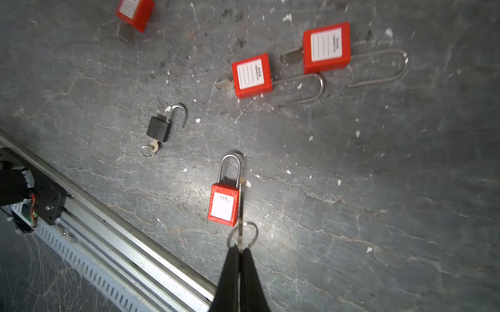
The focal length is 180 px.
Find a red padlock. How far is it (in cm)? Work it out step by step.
Pixel: (224, 197)
Opposite edges: (211, 187), (239, 191)
Size in pixels = sqrt((239 - 211)**2 + (191 - 187)**2) = 28 px
True size ~ 3.7 cm
Depth = focal length * true size / size in pixels = 180 * 3.7 / 28 = 23.8 cm
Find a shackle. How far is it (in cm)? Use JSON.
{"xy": [230, 155], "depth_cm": 23.3}
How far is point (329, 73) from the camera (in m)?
0.208
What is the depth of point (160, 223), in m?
0.280
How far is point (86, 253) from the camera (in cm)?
32.1
